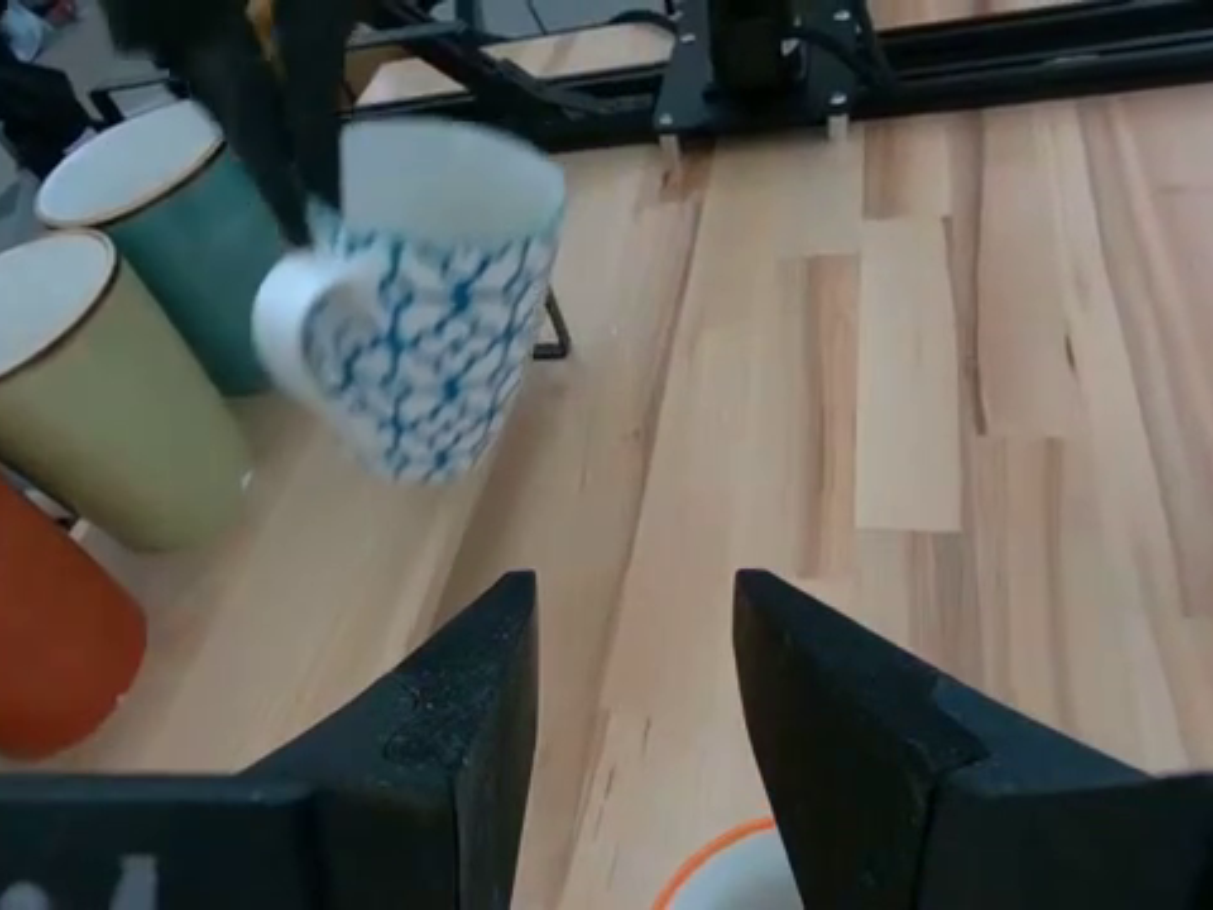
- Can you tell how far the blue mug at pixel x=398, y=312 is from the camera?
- 0.23 m.
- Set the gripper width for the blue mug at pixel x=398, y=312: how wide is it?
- 0.08 m.
